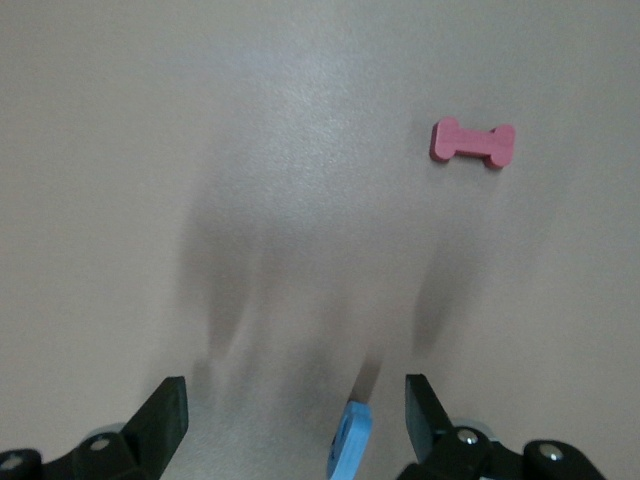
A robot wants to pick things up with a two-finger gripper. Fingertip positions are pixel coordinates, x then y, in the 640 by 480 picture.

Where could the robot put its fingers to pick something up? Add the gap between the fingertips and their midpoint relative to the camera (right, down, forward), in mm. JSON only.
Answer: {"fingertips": [[378, 174], [563, 117]], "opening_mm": 84, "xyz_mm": [64, -41, 166]}

